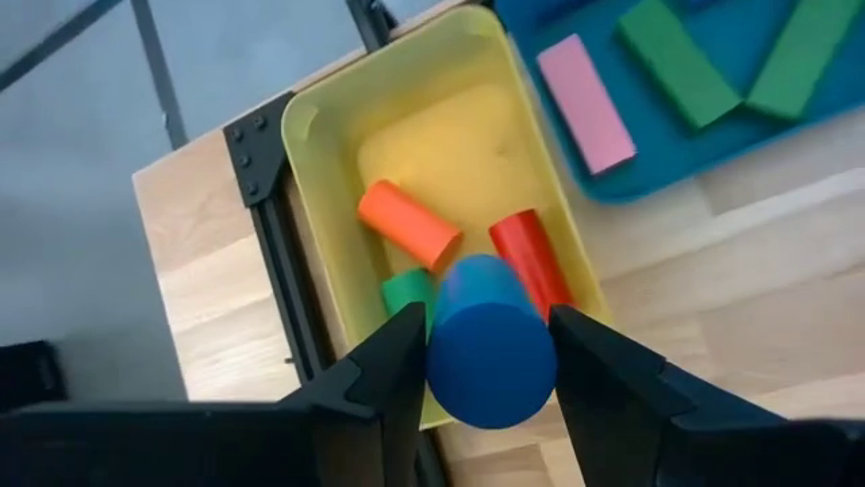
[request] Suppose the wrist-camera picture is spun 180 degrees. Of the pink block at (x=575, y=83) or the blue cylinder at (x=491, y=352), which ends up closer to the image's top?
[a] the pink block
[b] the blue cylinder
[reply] b
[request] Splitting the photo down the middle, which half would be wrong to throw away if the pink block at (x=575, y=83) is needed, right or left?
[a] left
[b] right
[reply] b
